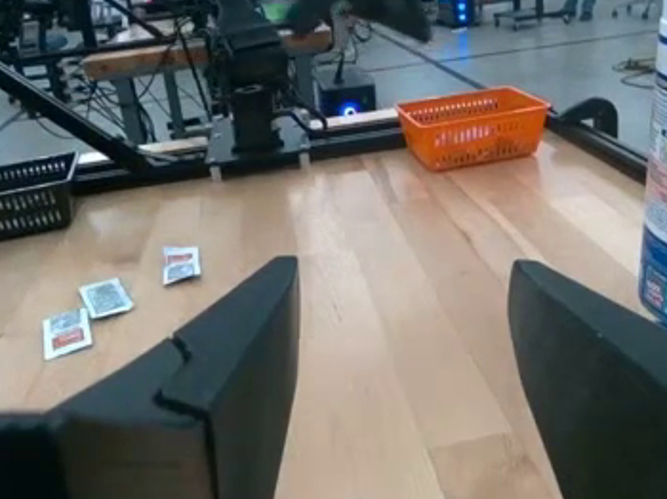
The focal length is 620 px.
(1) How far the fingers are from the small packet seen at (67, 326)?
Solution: About 419 millimetres.
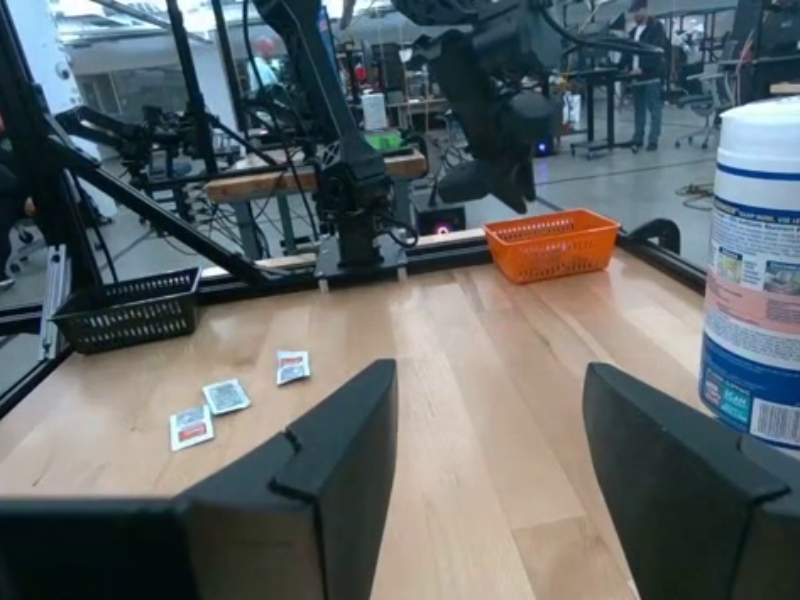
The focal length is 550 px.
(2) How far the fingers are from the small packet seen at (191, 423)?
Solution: About 416 millimetres.
